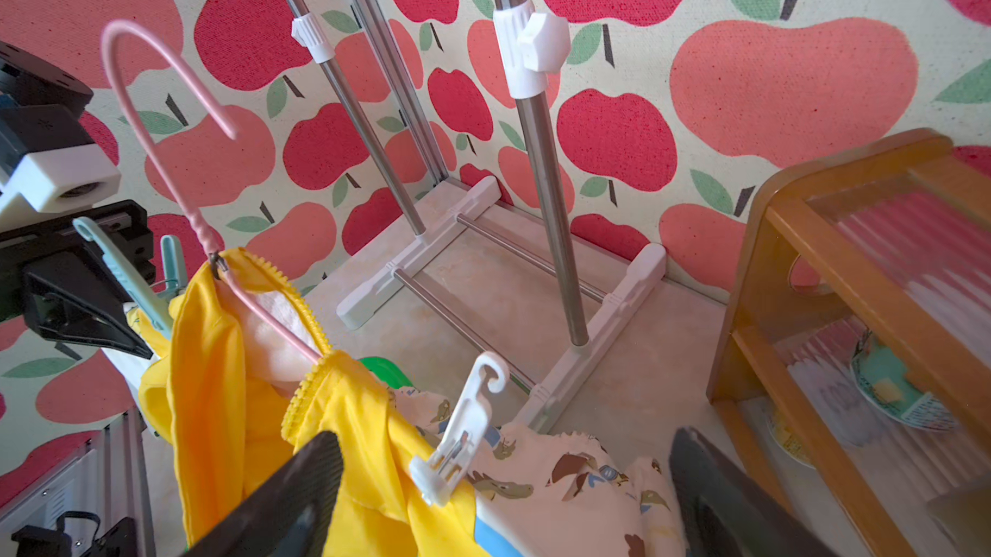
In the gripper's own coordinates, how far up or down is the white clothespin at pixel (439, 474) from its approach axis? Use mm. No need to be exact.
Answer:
The TCP, moving up or down in the end effector's frame to center on the white clothespin at pixel (439, 474), needs to go 50 millimeters down.
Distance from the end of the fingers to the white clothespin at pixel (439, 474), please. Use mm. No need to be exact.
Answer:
From the end effector fingertips to the white clothespin at pixel (439, 474) it is 62 millimeters.
